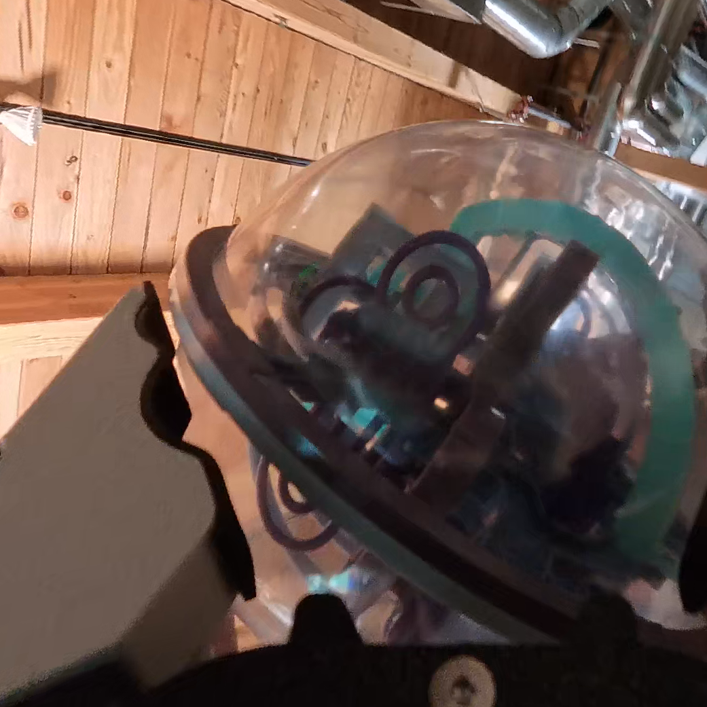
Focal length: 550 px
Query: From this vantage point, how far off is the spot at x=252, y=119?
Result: roughly 2.491 m
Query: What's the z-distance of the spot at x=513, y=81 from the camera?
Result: roughly 3.572 m
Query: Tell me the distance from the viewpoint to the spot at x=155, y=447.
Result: roughly 0.089 m
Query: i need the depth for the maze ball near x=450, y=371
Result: roughly 0.126 m
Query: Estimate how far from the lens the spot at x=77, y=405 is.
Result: roughly 0.099 m
